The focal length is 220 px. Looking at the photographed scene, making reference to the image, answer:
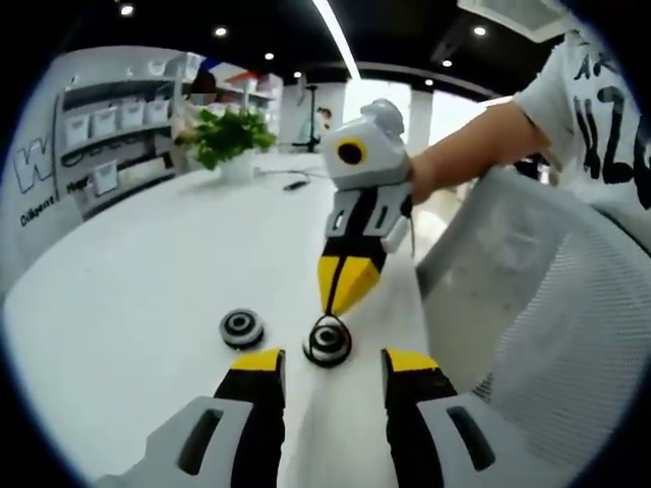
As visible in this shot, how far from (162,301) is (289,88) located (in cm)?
524.3

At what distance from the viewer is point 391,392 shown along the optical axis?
72 mm

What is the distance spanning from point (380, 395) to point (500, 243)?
203 mm

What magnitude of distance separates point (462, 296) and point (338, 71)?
18.606 ft

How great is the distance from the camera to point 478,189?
235 mm

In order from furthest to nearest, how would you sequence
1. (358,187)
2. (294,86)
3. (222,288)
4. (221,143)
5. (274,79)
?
(294,86), (274,79), (221,143), (222,288), (358,187)

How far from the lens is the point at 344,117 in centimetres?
439.1

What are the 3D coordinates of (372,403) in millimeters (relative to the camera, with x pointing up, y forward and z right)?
(-122, 138, 33)

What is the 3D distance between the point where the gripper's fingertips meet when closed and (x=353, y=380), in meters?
0.07

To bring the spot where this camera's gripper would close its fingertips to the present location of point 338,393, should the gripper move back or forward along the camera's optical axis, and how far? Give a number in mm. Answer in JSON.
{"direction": "forward", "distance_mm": 30}

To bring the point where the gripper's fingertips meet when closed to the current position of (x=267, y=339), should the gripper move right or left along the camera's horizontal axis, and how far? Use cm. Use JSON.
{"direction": "left", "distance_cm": 6.5}

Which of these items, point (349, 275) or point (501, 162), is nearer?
point (349, 275)

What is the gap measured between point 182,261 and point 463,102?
19.577 feet

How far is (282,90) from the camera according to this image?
12.595 feet

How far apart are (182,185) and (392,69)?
485.5 centimetres

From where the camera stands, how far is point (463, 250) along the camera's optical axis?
25.2 centimetres

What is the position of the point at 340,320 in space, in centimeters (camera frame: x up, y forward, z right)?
(-7.2, 21.3, 0.9)

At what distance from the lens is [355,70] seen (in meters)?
3.53

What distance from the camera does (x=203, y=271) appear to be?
270mm

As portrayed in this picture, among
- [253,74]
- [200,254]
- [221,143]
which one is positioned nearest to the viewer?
[200,254]

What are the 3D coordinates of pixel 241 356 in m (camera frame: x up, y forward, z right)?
(-0.098, 0.169, -0.082)

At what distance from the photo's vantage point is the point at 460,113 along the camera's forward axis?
12.318 ft

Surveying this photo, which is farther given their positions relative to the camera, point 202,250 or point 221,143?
point 221,143

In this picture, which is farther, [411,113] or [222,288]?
[411,113]

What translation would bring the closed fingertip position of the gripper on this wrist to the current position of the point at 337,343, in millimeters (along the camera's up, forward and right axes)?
(-20, 56, 2)

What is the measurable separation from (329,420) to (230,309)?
6.15 inches

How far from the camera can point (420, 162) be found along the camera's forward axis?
0.780 feet
